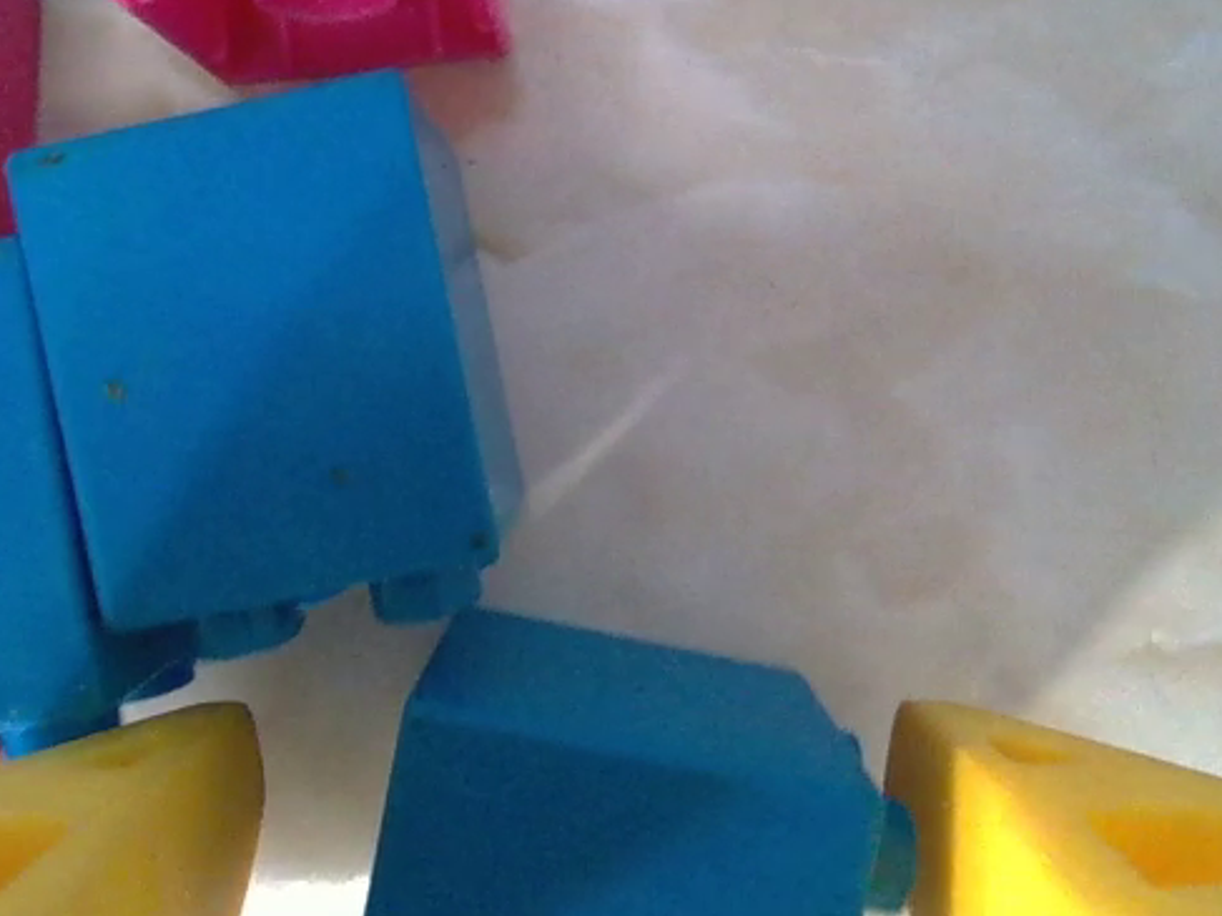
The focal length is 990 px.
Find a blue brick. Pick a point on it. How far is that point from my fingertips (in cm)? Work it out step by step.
Where the fingertips would meet: at (576, 752), depth ≈ 9.3 cm
Blue brick: at (608, 786), depth ≈ 7.6 cm
Ahead = object depth - fingertip depth = 7.6 - 9.3 = -1.7 cm
Right of the fingertips ≈ 0.2 cm
Down from the fingertips ≈ -0.4 cm
Distance = √(ahead² + right² + down²) = √((-1.7)² + 0.2² + (-0.4)²) = 1.8 cm
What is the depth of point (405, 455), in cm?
7.6
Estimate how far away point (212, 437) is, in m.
0.076
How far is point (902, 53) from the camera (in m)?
0.106
